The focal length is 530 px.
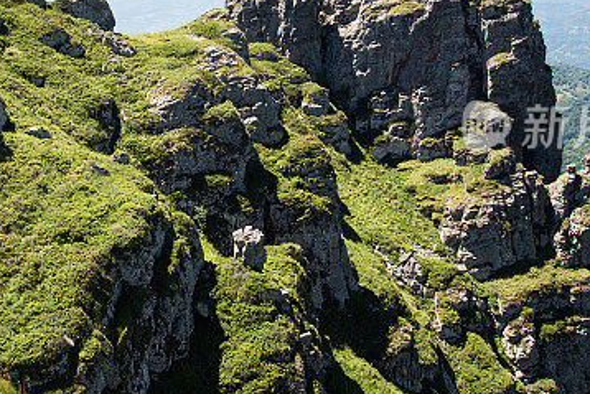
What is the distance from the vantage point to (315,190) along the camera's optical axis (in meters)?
53.9

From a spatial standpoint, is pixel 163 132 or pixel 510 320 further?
pixel 510 320

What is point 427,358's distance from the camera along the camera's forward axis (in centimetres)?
5003

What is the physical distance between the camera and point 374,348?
157 ft

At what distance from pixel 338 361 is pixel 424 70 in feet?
161

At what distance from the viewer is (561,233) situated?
68284 millimetres

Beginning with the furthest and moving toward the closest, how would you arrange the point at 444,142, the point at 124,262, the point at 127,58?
the point at 444,142
the point at 127,58
the point at 124,262

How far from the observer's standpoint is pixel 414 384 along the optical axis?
47.9 meters

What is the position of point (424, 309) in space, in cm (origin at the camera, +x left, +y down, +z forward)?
(-1177, 1051, 5886)

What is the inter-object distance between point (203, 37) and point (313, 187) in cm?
3162

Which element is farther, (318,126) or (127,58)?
(318,126)

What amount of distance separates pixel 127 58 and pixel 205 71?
936cm

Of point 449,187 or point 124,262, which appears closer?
point 124,262

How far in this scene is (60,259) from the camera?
80.9ft

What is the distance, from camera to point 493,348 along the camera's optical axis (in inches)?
2393

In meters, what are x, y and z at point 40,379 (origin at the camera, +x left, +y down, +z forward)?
(10.15, 7.29, 20.52)

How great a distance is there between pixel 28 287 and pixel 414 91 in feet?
217

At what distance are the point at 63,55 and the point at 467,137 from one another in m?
52.9

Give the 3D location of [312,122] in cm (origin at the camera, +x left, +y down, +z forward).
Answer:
(-173, -969, 6944)

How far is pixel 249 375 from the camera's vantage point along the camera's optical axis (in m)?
30.6

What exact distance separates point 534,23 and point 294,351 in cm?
6505

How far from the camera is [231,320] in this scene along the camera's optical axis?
32975 mm

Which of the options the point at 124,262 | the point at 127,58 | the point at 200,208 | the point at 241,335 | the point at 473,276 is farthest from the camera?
the point at 473,276
